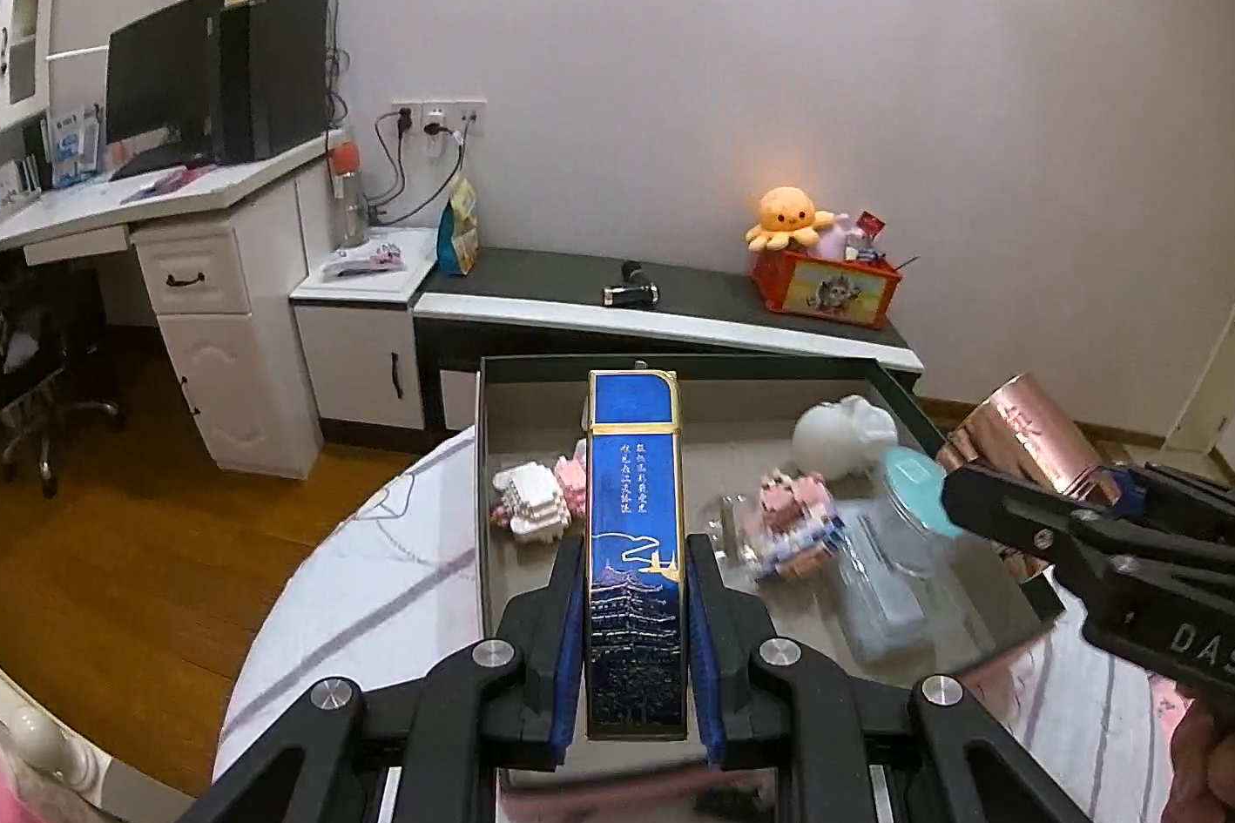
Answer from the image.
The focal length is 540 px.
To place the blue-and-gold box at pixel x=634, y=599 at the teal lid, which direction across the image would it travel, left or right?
right

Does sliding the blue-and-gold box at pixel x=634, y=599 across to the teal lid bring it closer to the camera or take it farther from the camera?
farther

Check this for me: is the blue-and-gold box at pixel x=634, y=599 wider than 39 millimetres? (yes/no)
no

